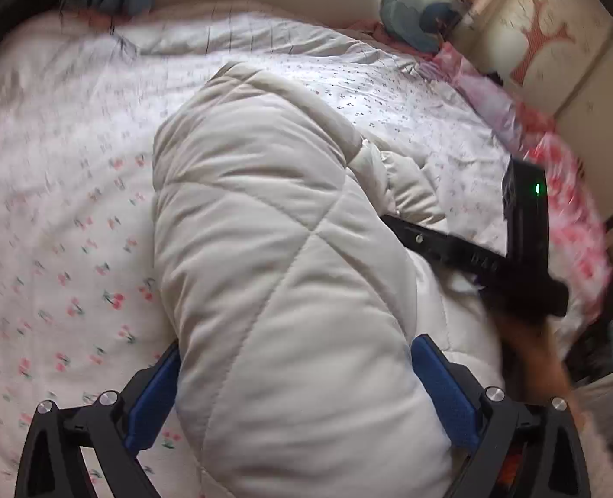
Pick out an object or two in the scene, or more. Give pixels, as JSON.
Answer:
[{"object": "bed", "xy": [63, 246]}, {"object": "cream quilted jacket", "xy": [284, 289]}]

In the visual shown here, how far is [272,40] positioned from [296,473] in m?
0.781

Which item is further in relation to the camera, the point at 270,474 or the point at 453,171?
the point at 453,171

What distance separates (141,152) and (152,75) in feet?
0.986

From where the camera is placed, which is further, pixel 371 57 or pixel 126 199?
pixel 371 57

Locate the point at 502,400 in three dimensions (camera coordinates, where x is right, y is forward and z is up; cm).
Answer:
(6.4, 5.8, -4.7)

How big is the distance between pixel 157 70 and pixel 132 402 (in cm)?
56.9

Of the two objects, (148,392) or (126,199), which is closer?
(148,392)

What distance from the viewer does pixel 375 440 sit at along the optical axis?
0.070 meters

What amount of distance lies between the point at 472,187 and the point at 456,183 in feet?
0.295

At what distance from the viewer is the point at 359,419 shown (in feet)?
0.241

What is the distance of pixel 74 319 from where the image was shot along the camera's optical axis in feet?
0.460

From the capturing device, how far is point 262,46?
1.704ft

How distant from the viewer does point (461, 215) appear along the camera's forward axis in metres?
0.329

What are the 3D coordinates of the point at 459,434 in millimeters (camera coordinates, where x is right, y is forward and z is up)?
(52, 62, -60)

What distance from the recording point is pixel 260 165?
0.364ft

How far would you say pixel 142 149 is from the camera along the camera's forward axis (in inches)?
9.12

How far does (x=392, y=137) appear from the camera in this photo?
1.314 feet
